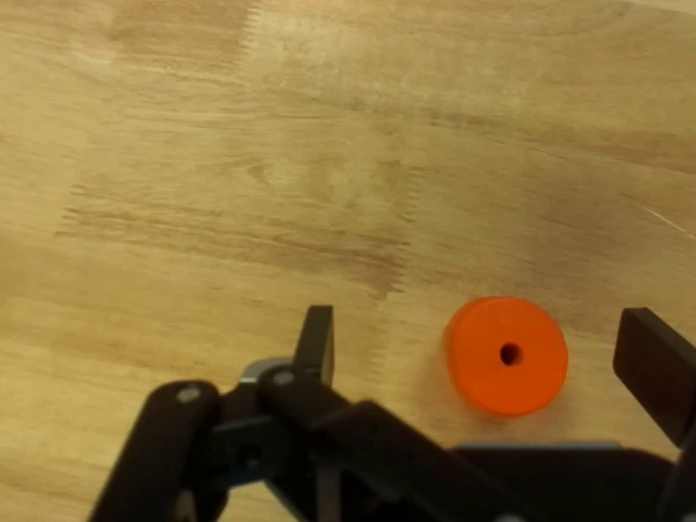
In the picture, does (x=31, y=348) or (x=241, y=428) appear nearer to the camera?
(x=241, y=428)

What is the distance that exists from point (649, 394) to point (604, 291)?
77mm

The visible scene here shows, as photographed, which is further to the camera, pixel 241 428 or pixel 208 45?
pixel 208 45

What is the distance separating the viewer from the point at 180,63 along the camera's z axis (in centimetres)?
22.7

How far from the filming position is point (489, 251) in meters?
0.211

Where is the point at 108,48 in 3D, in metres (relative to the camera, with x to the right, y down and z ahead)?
(-0.100, -0.089, 0.229)

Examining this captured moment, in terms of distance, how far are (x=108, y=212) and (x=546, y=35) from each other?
19.8 centimetres

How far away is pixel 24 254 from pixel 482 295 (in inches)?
7.00

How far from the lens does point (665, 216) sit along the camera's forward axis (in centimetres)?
21.3

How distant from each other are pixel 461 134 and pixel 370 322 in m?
0.088

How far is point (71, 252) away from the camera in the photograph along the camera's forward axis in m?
0.211

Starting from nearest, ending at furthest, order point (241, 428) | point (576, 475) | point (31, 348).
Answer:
point (576, 475)
point (241, 428)
point (31, 348)

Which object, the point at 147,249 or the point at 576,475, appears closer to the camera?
the point at 576,475

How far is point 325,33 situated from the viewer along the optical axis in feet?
0.755

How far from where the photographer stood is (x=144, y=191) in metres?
0.216

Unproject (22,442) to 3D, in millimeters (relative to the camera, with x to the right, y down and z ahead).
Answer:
(-116, 65, 197)

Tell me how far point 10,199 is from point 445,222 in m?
0.171

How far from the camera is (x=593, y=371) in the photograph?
20.1cm

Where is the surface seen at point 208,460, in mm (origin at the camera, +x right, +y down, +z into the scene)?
(-26, 38, 102)

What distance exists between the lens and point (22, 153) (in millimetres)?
219

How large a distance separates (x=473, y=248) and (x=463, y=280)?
0.046ft

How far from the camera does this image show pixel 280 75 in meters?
0.226

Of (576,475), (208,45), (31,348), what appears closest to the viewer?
(576,475)
